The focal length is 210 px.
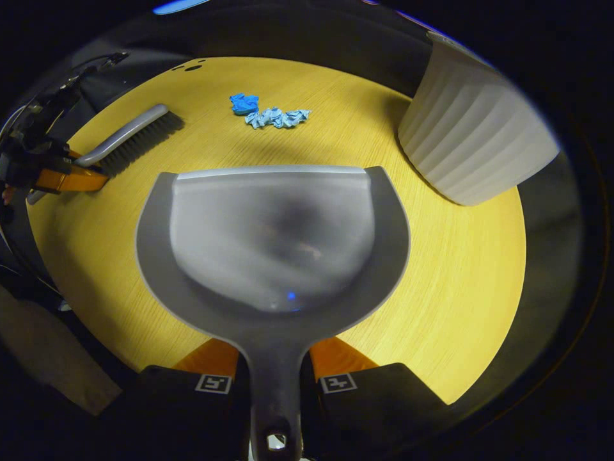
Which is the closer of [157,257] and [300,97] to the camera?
[157,257]

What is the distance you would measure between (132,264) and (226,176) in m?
0.151

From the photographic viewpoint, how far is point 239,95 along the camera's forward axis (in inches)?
8.71

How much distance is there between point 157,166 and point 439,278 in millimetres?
380

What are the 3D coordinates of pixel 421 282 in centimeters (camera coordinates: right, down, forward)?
(12.8, 6.1, 19.2)

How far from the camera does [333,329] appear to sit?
11.1 cm

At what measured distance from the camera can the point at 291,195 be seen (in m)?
0.175

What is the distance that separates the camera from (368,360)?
8.4 cm

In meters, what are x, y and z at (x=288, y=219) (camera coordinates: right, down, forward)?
(-0.016, -0.011, 0.170)

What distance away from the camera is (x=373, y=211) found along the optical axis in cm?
17.8

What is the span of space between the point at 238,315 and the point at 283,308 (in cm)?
3.5

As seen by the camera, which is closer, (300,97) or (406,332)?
(406,332)

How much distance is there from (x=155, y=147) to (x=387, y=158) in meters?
0.326

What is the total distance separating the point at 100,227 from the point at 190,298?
0.641ft

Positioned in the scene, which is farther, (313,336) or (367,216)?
(367,216)

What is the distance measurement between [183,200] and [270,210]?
8.4 cm

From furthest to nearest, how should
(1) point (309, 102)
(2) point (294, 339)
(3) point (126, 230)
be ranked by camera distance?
(1) point (309, 102), (3) point (126, 230), (2) point (294, 339)

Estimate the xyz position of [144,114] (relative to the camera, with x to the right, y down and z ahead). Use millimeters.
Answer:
(-202, -180, 162)

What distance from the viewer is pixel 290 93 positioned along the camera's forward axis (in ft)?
0.914

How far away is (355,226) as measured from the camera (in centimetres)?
17.3

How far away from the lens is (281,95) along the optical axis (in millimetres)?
275

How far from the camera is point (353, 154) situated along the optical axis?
239 millimetres

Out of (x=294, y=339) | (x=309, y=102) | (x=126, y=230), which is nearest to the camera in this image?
(x=294, y=339)
